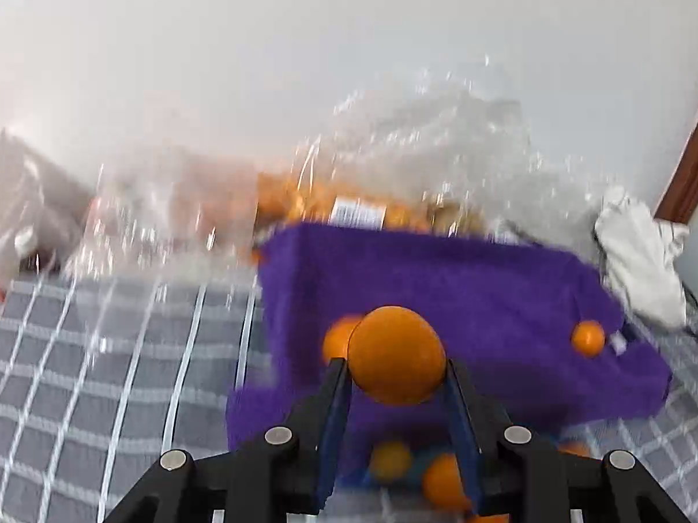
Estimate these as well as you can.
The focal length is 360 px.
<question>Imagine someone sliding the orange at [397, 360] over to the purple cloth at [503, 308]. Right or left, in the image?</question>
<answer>right</answer>
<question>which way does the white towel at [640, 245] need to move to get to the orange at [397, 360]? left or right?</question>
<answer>left</answer>
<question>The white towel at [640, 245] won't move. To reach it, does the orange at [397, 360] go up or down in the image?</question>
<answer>up</answer>
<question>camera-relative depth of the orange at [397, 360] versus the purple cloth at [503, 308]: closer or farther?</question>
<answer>closer</answer>
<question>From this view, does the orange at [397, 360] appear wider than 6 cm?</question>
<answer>no</answer>
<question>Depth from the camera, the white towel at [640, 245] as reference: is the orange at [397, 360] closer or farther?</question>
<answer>closer</answer>
